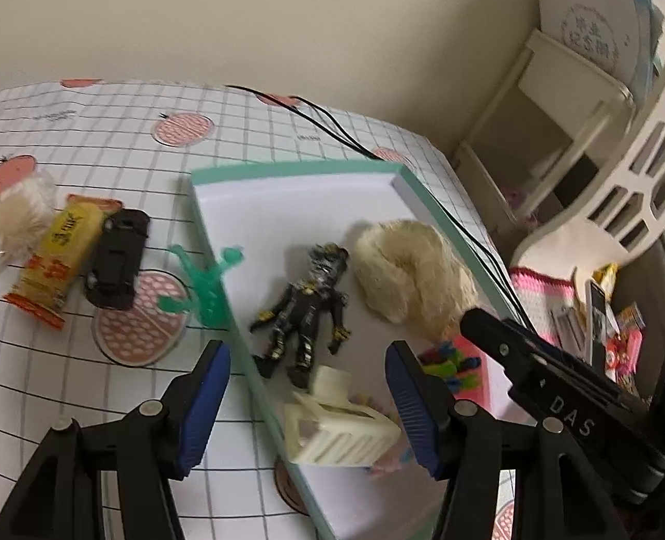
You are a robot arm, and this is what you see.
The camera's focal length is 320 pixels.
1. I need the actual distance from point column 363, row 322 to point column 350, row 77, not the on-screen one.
About 39.2 centimeters, straight-line.
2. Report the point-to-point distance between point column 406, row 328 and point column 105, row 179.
About 28.6 centimeters, straight-line.
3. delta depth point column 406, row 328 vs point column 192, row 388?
Something like 17.0 centimeters.
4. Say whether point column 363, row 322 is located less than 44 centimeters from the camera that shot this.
yep
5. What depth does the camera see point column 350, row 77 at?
The depth is 43.1 centimeters.
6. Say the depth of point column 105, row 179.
Its depth is about 21.7 centimeters.
